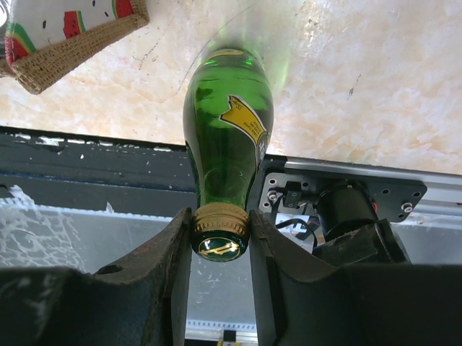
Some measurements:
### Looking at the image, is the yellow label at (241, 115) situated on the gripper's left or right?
Hmm, right.

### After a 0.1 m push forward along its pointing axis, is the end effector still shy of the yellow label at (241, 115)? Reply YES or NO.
NO.

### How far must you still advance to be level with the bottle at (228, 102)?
0.061 m forward.

